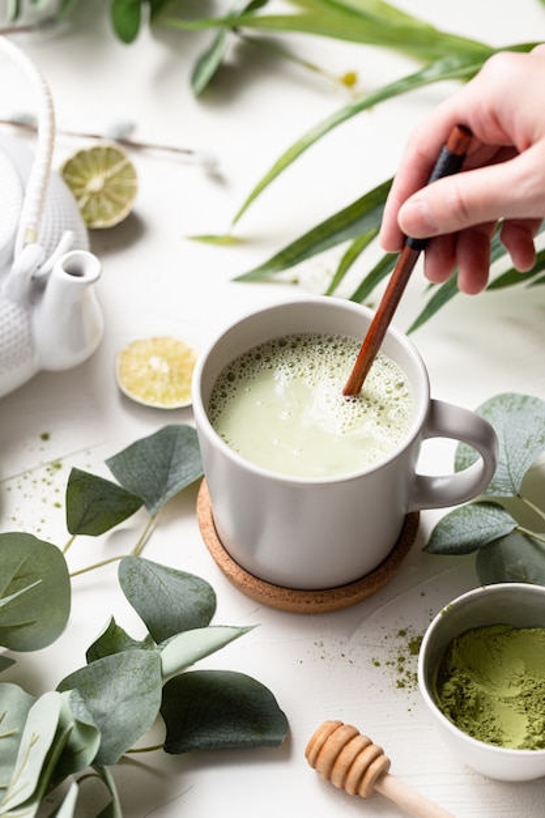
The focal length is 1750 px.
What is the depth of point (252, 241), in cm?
85.7
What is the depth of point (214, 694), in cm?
68.4
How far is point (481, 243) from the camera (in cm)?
74.1
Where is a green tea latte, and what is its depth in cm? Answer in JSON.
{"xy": [310, 407], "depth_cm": 70.3}
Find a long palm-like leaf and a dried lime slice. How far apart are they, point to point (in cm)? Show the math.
Long palm-like leaf: pixel (363, 103), depth ≈ 82.4 cm
Dried lime slice: pixel (102, 184), depth ≈ 86.1 cm
Difference in the image plane ≈ 13.1 cm
Depth difference = 86.1 − 82.4 = 3.7 cm
Distance = √(difference in the image plane² + depth difference²) = √(13.1² + 3.7²) = 13.6 cm
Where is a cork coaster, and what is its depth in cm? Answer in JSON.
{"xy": [294, 595], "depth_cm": 71.5}
